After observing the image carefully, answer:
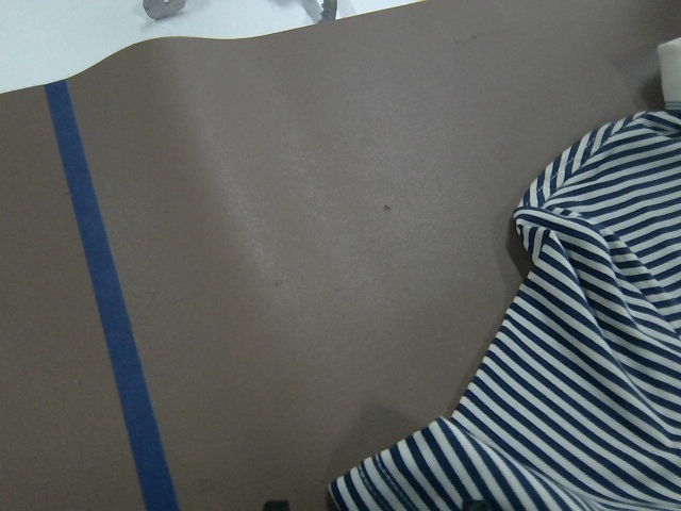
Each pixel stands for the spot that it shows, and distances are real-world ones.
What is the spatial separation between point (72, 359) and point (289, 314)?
81 mm

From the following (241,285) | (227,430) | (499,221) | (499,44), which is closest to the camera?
(227,430)

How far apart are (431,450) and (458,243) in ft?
0.30

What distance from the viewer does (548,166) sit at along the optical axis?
240 mm

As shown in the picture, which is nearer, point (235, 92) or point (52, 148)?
point (52, 148)

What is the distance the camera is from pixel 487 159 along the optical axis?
0.24m

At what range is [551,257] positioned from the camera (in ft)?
0.67

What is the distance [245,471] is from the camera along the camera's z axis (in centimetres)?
17.2

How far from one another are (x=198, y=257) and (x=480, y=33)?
0.20 m

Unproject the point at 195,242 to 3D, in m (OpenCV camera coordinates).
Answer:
(-0.061, -0.007, 0.206)

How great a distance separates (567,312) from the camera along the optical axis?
0.654 feet

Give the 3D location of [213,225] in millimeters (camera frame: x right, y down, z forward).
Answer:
(-54, -14, 210)

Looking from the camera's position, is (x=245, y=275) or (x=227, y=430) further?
(x=245, y=275)

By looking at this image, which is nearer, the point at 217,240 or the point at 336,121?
the point at 217,240

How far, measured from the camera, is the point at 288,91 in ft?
0.80

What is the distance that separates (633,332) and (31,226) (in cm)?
25.0

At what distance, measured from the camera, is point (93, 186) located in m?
0.21

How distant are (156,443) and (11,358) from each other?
6.3 cm

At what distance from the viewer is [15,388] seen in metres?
0.17

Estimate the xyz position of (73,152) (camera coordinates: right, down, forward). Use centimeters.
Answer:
(-11.8, -4.7, 21.8)

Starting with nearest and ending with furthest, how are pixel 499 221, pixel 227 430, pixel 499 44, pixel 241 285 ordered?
pixel 227 430 < pixel 241 285 < pixel 499 221 < pixel 499 44

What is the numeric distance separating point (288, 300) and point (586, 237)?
5.05 inches

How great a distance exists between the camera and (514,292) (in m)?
0.21
